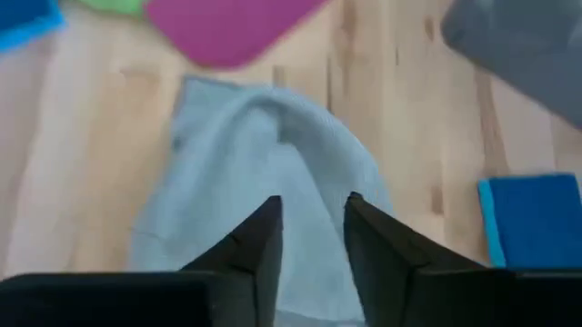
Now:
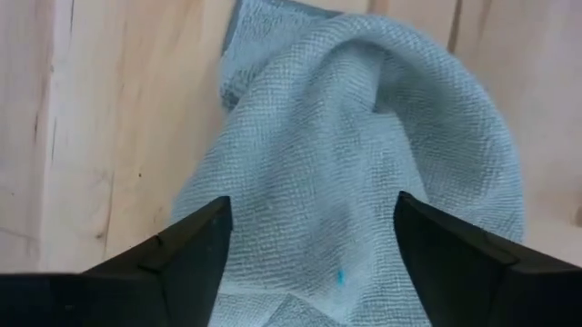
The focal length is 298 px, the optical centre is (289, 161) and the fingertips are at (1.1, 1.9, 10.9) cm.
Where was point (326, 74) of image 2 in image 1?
[243, 124]
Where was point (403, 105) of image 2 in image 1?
[298, 140]
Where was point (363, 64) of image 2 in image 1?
[268, 117]
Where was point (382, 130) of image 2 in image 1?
[284, 154]
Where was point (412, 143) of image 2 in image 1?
[306, 161]
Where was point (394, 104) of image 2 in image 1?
[292, 140]
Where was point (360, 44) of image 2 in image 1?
[264, 106]
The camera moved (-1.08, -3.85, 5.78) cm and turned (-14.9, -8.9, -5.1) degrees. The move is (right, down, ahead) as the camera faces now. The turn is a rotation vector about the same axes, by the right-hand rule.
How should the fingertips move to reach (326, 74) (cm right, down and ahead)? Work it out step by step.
Match in image 1: (243, 124)
Lens distortion: small
With the camera's turn undone = (243, 124) rotated by (14.9, 8.9, 5.1) degrees = (296, 39)
Shift in y = 39 - 74 = -35 px
Pixels from centre = 39 - 161 = -122 px
Depth = (focal length * move down - pixels from centre * move ahead) / shift = (298 * (-3.85) - (-122) * 5.78) / (-35) = (-1147.3 - (-705.16)) / (-35) = -442.14 / (-35) = 12.6 cm
Right of the camera = (x - centre x) * depth / focal length = (326 - 289) * 12.6 / 298 = 1.6 cm
Down from the camera = (y - centre y) * depth / focal length = (74 - 161) * 12.6 / 298 = -3.7 cm
From the fingertips = (right, down, depth) - fingertips = (1.6, -3.7, 12.6) - (1.1, 1.9, 10.9) = (0.5, -5.6, 1.7) cm
Between the fingers? no
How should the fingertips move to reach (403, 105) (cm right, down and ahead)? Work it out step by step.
Match in image 1: (298, 140)
Lens distortion: small
With the camera's turn undone = (298, 140) rotated by (14.9, 8.9, 5.1) degrees = (353, 61)
Shift in x = 353 - 403 = -50 px
Pixels from centre = 353 - 289 = 64 px
Depth = (focal length * move right - pixels from centre * move ahead) / shift = (298 * (-1.08) - 64 * 5.78) / (-50) = (-321.84 - 369.92) / (-50) = -691.76 / (-50) = 13.8 cm
Right of the camera = (x - centre x) * depth / focal length = (403 - 289) * 13.8 / 298 = 5.3 cm
Down from the camera = (y - centre y) * depth / focal length = (105 - 161) * 13.8 / 298 = -2.6 cm
From the fingertips = (right, down, depth) - fingertips = (5.3, -2.6, 13.8) - (1.1, 1.9, 10.9) = (4.2, -4.5, 2.9) cm
Between the fingers? no
